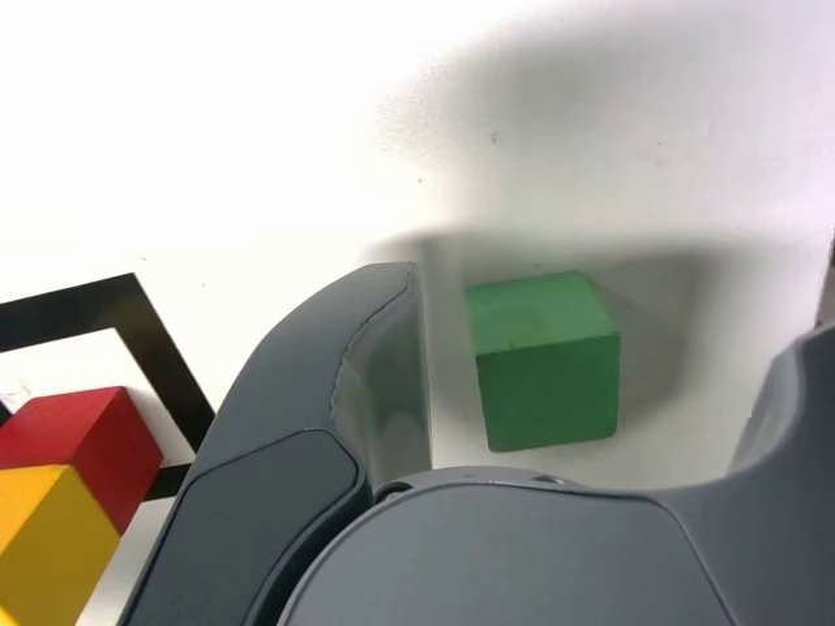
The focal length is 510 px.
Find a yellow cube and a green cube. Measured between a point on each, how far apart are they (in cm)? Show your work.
Yellow cube: at (46, 535), depth ~ 15.2 cm
Green cube: at (540, 360), depth ~ 14.2 cm
Offset in the image plane ~ 15.6 cm
Depth offset = 15.2 - 14.2 = 1.0 cm
Distance = sqrt(offset in the image plane**2 + depth offset**2) = sqrt(15.6**2 + 1.0**2) = 15.6 cm
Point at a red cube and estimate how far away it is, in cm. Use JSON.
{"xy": [77, 432], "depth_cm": 17.6}
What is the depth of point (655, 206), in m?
0.161
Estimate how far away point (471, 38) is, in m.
0.137
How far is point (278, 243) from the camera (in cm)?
16.6
